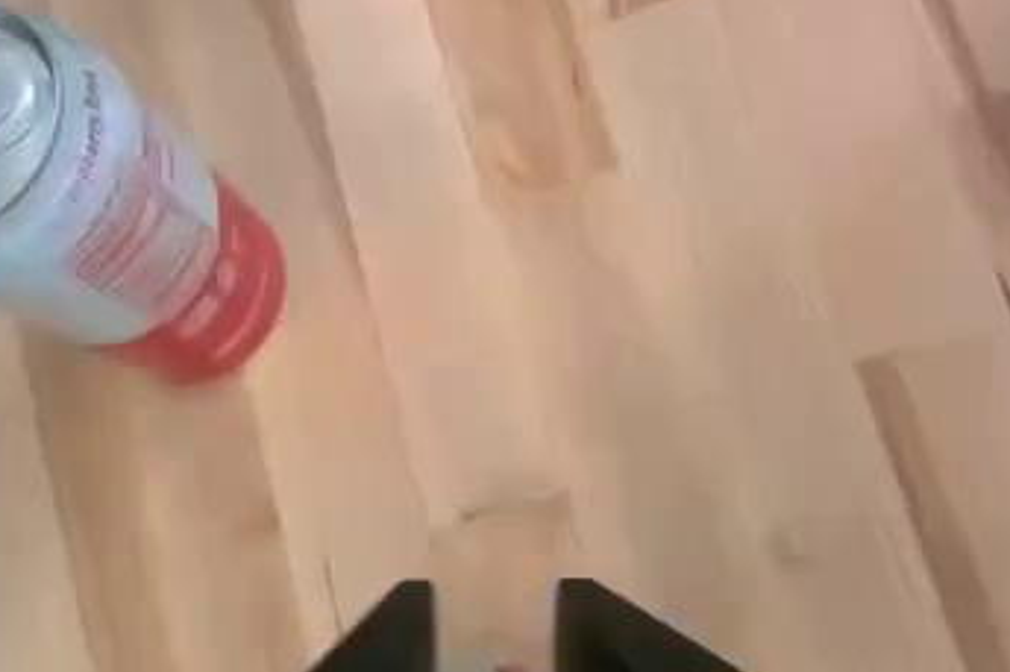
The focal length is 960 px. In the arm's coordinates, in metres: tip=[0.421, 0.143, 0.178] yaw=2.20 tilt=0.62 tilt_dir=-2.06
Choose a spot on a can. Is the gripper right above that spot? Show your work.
Can: at (39, 192)
Going straight down, the gripper lands at: (644, 641)
Gap right in the picture: about -0.108 m
Gap up in the picture: about 0.091 m
Picture right, in the arm's axes = (cos(yaw), sin(yaw)) = (cos(2.20), sin(2.20)) = (-0.589, 0.808)
Picture up, in the arm's axes = (-sin(yaw), cos(yaw)) = (-0.808, -0.589)
Move = gap right * picture right + gap up * picture up = -0.108 * (-0.589, 0.808) + 0.091 * (-0.808, -0.589) = (-0.010, -0.141) m
New position = tip + move = (0.421, 0.143) + (-0.010, -0.141) = (0.411, 0.002) m
Length of the move = sqrt((-0.010)^2 + (-0.141)^2) = 0.141 m
Lined up (within 0.02 m)? 0.141 >= 0.02, so no
